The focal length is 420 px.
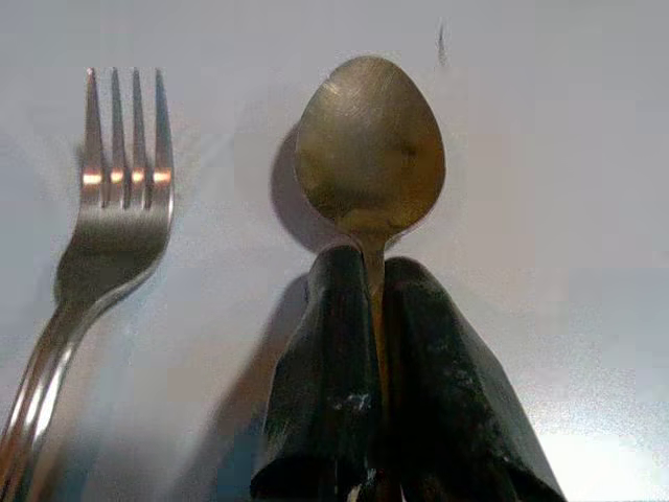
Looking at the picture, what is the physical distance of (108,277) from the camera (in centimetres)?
9.9

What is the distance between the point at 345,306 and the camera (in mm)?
73

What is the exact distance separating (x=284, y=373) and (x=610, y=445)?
0.083 m

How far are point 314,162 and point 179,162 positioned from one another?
0.044 metres

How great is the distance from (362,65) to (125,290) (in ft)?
0.274

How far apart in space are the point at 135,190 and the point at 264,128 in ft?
0.146

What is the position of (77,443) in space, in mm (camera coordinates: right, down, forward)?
(-56, 43, 92)

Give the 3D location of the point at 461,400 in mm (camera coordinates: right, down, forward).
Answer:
(17, 21, 58)

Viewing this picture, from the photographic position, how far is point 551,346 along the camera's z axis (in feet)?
0.353

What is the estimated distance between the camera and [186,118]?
13.3cm

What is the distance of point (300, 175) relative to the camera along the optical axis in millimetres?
110

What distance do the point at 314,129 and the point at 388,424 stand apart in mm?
75

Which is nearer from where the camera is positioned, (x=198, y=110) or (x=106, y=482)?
(x=106, y=482)

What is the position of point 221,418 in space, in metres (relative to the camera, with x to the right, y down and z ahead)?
(-0.026, 0.040, 0.097)

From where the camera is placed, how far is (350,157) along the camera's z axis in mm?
111

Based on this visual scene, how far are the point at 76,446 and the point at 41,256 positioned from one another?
0.051 meters

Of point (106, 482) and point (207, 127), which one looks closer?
point (106, 482)

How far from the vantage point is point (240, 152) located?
13.0 cm

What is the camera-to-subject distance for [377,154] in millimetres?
111

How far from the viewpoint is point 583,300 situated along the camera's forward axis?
0.370ft
